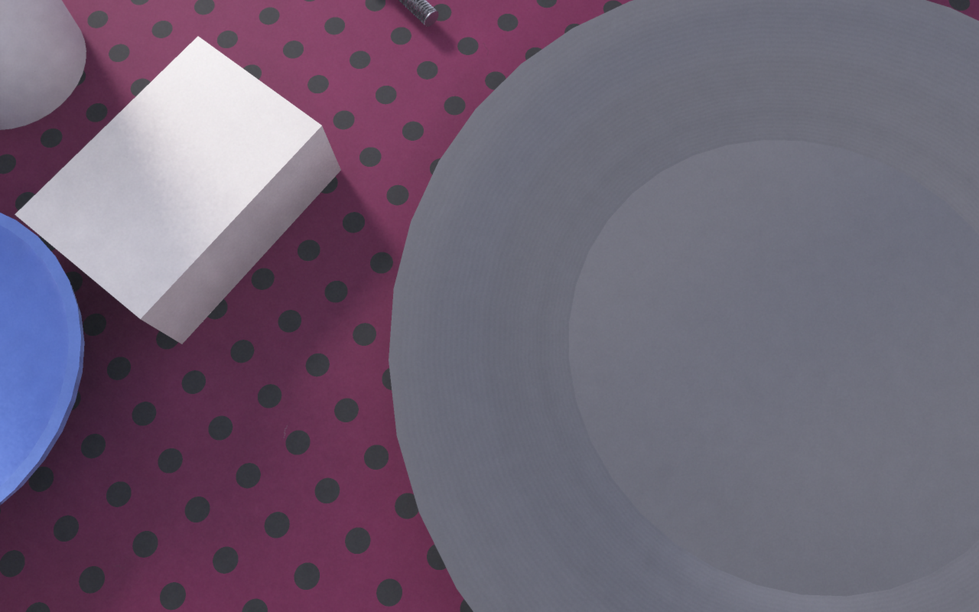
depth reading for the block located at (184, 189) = 199 millimetres.
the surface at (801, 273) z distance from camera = 213 millimetres.
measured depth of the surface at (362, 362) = 211 millimetres.
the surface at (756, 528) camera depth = 194 millimetres.
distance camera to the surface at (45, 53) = 219 millimetres.
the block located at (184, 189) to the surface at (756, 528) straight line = 172 millimetres.
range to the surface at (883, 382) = 204 millimetres.
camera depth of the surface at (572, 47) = 220 millimetres.
